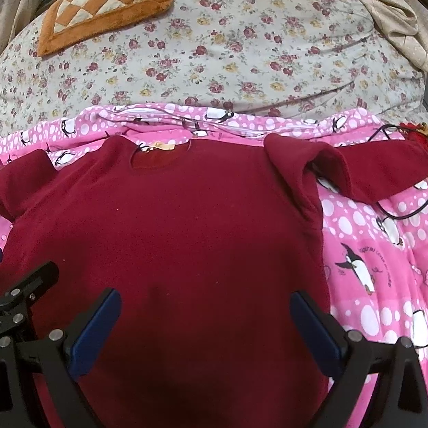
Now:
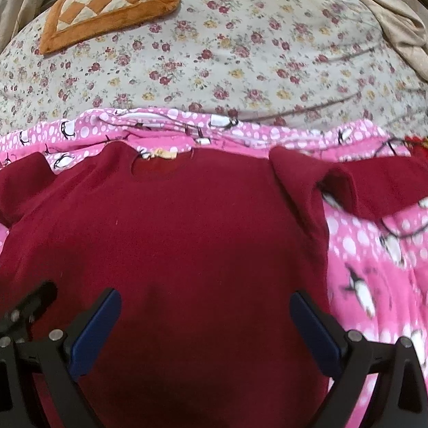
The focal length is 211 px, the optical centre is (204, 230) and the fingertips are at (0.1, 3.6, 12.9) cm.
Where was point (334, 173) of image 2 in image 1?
[326, 155]
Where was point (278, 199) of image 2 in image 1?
[273, 184]
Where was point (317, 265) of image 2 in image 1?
[313, 244]
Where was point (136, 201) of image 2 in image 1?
[136, 192]
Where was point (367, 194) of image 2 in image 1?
[361, 177]
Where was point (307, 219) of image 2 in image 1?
[301, 199]
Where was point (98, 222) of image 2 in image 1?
[99, 213]
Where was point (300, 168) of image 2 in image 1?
[293, 152]
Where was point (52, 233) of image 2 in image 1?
[54, 229]
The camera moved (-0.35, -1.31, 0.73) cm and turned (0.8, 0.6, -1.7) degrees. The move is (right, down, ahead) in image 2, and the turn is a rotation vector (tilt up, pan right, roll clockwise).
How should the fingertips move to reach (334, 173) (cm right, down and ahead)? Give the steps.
Match in image 1: (326, 155)
Lens distortion: too large to triangulate
Estimated depth: about 16.2 cm
Right of the camera: about 12.0 cm
Down from the camera: about -5.3 cm
From the fingertips = (right, down, depth) - fingertips = (12.0, -5.3, 16.2) - (0.1, 3.6, 12.9) = (11.9, -8.9, 3.3) cm
Is that point where the fingertips would close? no
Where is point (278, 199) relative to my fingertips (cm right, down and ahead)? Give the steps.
Match in image 1: (273, 184)
Lens distortion: too large to triangulate
Estimated depth: about 22.3 cm
Right of the camera: about 8.2 cm
Down from the camera: about -3.4 cm
From the fingertips = (right, down, depth) - fingertips = (8.2, -3.4, 22.3) - (0.1, 3.6, 12.9) = (8.1, -7.0, 9.4) cm
Is that point where the fingertips would close? no
